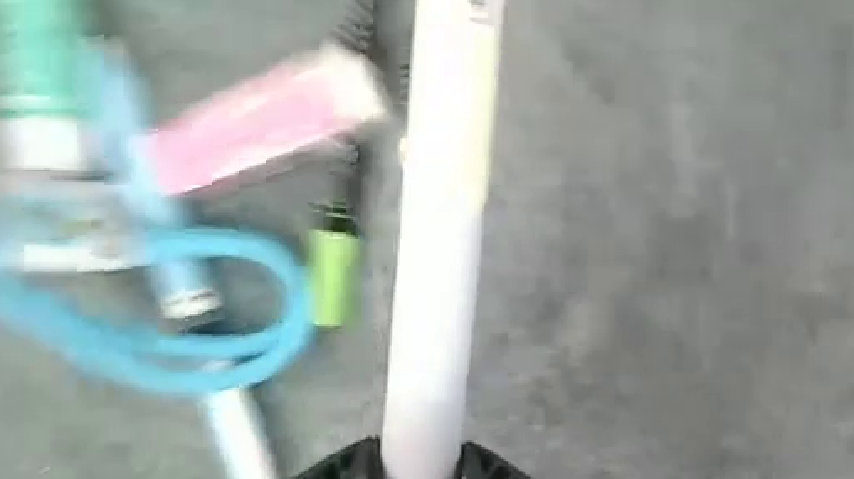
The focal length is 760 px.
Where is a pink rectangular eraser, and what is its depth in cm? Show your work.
Pixel: (288, 111)
Opposite edges: (156, 173), (373, 73)
Apparent size = √((373 - 156)² + (173 - 73)²) = 239 px
Real size ≈ 6.0 cm
Depth = focal length × real size / apparent size = 760 × 6.0 / 239 = 19.1 cm
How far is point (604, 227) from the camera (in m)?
0.215
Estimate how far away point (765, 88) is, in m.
0.214
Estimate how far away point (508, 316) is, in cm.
21.5
